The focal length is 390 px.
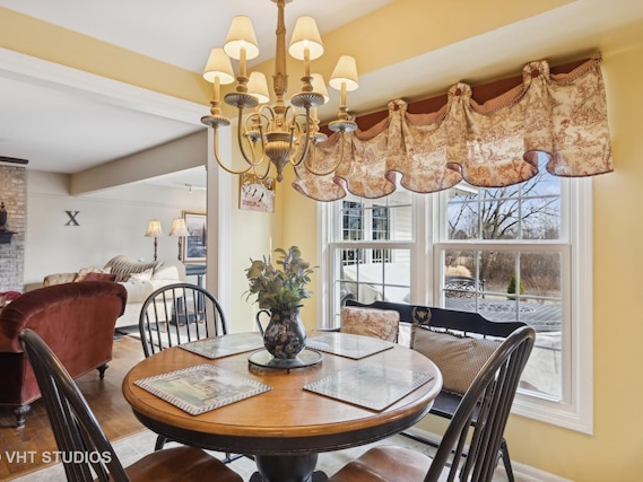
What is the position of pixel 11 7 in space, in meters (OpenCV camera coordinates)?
(-1.60, -1.21, 1.99)

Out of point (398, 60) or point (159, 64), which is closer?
point (398, 60)

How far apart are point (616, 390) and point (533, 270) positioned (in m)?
0.67

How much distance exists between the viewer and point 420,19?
1971mm

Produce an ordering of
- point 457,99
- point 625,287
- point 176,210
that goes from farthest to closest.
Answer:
point 176,210
point 457,99
point 625,287

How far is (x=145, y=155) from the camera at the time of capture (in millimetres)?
5004

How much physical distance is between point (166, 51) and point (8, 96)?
184 centimetres

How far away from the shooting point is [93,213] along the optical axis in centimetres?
722

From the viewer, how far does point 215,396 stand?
120cm

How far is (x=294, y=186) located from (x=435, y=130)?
118 centimetres

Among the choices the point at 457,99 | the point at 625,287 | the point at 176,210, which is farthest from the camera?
the point at 176,210

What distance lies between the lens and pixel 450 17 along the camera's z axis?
73.8 inches

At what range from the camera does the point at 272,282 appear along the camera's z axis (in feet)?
4.94

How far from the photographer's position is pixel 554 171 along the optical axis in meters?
1.98

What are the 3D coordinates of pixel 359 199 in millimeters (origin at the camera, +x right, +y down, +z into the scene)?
(302, -331, 3122)

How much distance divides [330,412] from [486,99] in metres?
1.92

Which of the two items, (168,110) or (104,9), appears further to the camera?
(168,110)

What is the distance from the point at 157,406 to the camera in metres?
1.13

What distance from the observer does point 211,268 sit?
298 cm

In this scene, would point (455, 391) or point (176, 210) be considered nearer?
point (455, 391)

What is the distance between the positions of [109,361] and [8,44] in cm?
286

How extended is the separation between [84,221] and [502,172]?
24.0ft

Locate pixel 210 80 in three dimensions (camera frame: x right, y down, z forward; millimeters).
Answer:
(-506, -731, 1781)
